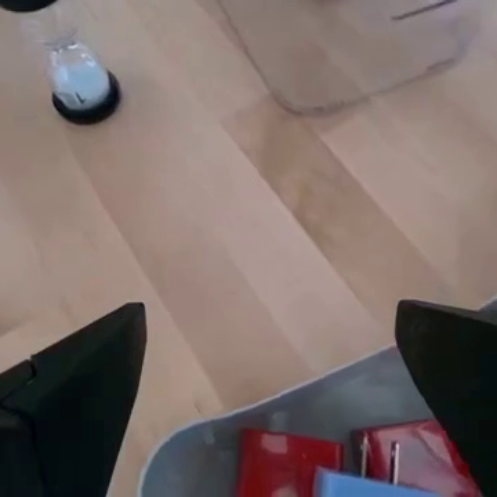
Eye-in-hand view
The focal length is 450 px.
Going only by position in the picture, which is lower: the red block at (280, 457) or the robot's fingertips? the red block at (280, 457)
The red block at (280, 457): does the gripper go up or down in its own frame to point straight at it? down
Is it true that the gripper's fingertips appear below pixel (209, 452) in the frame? no
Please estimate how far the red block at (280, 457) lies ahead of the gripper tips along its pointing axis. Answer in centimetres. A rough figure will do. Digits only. 5
